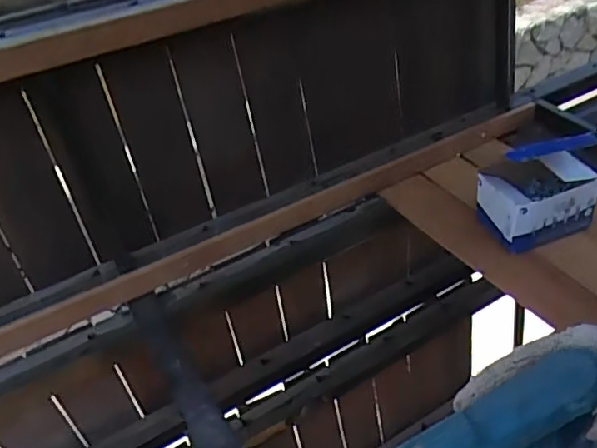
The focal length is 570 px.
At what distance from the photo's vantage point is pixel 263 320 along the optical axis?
86.4 centimetres

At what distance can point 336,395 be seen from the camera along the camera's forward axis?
0.935 metres

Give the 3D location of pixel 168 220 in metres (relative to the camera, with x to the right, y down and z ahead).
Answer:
(-0.171, -0.005, 0.769)

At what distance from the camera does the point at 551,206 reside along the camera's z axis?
2.225 feet

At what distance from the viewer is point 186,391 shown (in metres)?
0.625

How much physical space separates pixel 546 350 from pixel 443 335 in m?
0.662

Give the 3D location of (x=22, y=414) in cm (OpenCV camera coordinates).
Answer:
(-33.9, 23.4, 72.5)

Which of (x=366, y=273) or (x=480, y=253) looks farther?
(x=366, y=273)

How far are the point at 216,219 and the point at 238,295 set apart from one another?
0.110 meters

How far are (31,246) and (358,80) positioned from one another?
0.527 m

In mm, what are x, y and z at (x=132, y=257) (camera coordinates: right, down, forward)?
(-213, 44, 753)

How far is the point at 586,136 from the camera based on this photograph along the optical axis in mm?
670

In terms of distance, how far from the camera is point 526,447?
329 millimetres

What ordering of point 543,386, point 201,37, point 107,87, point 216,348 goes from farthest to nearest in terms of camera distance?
1. point 216,348
2. point 201,37
3. point 107,87
4. point 543,386

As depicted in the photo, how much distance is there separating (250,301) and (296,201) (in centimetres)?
16.0

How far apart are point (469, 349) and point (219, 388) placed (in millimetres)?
490

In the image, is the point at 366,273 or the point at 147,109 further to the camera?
the point at 366,273

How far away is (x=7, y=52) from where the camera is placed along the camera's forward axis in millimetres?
590

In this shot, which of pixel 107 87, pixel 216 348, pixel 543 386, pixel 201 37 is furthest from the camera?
pixel 216 348

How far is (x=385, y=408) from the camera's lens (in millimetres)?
1074

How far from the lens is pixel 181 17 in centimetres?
78.0

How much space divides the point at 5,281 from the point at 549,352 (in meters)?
0.610

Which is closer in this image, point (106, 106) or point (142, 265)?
point (106, 106)
